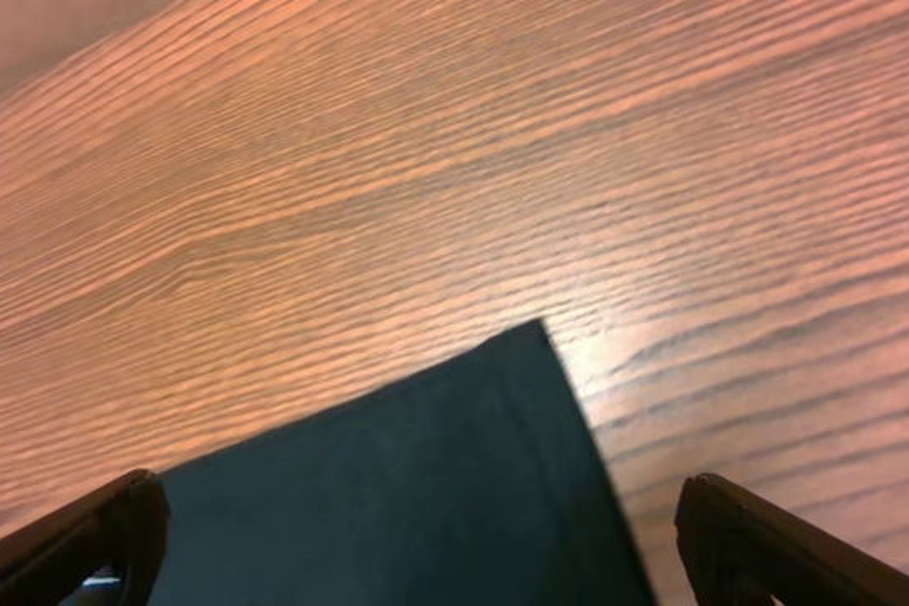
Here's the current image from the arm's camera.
How far forward, along the gripper's axis, is the dark fabric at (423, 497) from the tips of the jaws in inches? -> 3.3
